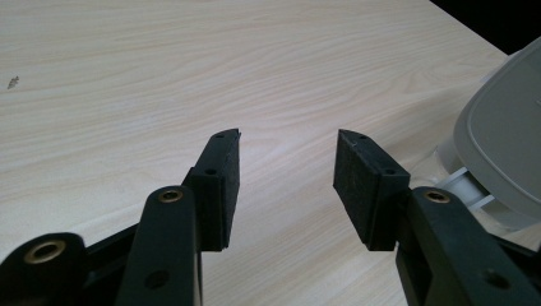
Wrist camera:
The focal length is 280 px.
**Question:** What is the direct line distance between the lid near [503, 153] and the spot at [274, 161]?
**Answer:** ~158 mm

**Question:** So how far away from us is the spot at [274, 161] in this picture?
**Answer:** ~248 mm

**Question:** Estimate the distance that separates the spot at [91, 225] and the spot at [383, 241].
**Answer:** ~187 mm

